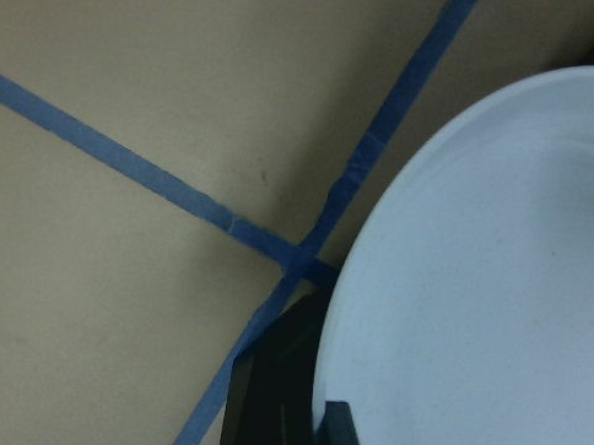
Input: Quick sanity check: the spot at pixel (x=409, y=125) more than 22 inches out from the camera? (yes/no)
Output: no
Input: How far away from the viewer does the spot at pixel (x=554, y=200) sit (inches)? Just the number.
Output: 7.6
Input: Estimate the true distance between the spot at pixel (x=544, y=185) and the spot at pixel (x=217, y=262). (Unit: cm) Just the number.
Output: 12.5
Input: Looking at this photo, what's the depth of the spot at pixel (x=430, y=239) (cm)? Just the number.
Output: 18.3
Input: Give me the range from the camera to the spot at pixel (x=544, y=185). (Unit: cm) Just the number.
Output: 19.2
